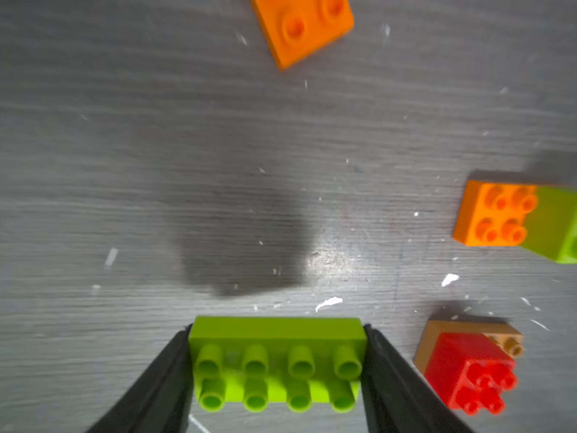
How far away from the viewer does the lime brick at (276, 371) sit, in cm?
About 8.6 cm.

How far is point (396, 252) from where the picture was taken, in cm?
About 13.7 cm.

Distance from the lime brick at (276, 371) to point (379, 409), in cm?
About 3.5 cm.

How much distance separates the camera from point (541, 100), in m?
About 0.129 m.

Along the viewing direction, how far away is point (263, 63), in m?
About 0.096 m.

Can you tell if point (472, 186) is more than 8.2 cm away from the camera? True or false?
True.

